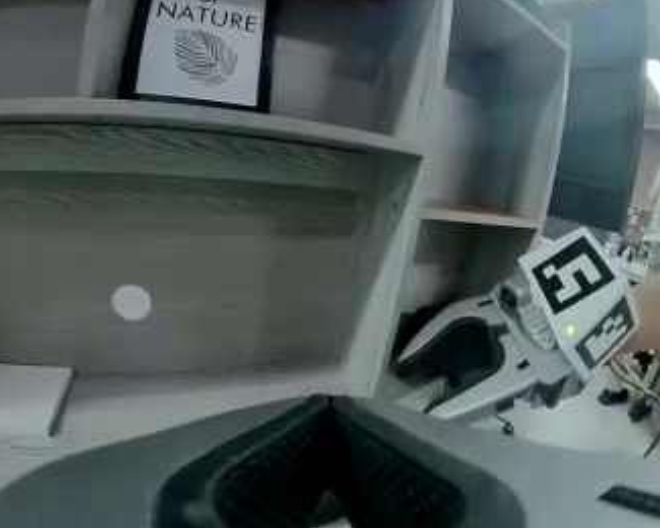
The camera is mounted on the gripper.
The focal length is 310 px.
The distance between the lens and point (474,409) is 21.0 cm.
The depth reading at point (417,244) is 50.2 cm.
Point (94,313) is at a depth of 33.6 cm.
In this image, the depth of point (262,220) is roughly 38.1 cm.
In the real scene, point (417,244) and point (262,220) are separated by 26.2 cm, point to point.
